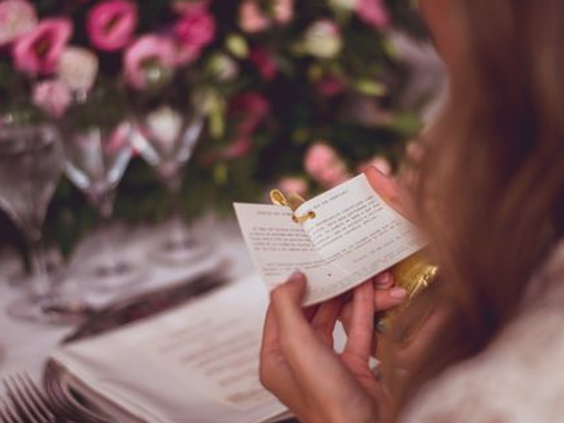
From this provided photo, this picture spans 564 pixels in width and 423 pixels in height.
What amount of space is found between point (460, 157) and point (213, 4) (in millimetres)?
1114

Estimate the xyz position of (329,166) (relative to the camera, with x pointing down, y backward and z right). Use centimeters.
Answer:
(-8, -174, 9)

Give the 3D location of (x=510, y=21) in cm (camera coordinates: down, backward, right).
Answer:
(-13, -65, 16)

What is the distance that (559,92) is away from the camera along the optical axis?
2.13 feet

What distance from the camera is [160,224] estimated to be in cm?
178

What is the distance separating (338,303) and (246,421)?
0.58 feet

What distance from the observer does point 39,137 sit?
146 cm

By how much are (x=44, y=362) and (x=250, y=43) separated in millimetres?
778

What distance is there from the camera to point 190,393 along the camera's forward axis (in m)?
1.17

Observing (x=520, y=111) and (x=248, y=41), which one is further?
(x=248, y=41)

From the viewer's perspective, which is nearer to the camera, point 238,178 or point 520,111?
point 520,111

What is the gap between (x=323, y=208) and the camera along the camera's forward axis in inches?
43.1

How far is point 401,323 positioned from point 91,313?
1.98 ft

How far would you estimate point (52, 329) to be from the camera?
142 centimetres

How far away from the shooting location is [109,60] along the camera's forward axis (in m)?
1.64

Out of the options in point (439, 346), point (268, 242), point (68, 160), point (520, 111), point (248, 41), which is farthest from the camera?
point (248, 41)

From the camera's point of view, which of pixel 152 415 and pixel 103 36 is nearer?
pixel 152 415

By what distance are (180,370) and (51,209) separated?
0.55 metres

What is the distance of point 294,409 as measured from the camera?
96cm

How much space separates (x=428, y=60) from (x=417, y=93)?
0.19 metres

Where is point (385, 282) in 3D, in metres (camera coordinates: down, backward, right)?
(0.08, -1.09, 0.12)

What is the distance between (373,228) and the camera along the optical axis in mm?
1095

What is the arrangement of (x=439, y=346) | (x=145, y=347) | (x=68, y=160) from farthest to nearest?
1. (x=68, y=160)
2. (x=145, y=347)
3. (x=439, y=346)
